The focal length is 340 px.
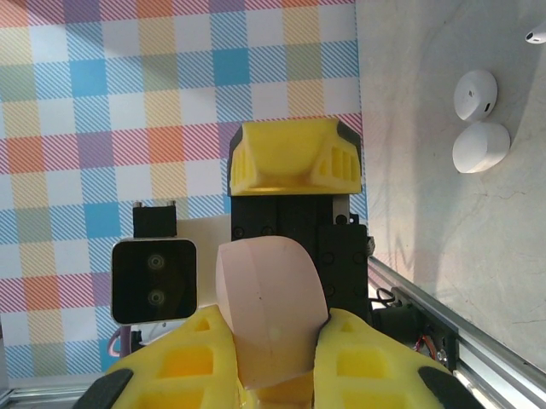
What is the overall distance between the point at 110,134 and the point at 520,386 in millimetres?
874

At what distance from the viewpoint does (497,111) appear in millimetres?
316

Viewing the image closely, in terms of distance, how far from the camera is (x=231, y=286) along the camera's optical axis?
81 mm

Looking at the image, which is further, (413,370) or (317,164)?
(317,164)

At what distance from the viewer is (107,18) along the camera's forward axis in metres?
0.801

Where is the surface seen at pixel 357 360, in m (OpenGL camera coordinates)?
(0.018, -0.032, -0.069)

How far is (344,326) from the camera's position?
0.081m

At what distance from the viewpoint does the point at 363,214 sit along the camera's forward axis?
2.707 ft

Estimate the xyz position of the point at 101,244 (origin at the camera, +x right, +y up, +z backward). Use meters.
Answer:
(-0.420, -0.098, -0.834)

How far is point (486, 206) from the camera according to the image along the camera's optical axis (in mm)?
343

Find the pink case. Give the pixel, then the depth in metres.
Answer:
[269, 311], 0.080 metres

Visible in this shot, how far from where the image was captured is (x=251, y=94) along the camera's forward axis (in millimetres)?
812

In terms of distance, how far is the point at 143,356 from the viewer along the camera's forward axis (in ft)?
0.226

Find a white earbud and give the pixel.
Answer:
[536,36]

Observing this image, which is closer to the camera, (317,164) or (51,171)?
(317,164)

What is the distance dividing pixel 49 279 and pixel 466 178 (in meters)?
0.936

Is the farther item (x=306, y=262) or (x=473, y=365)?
(x=473, y=365)

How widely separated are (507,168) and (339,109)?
1.791 feet

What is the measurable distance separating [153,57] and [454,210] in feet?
2.434
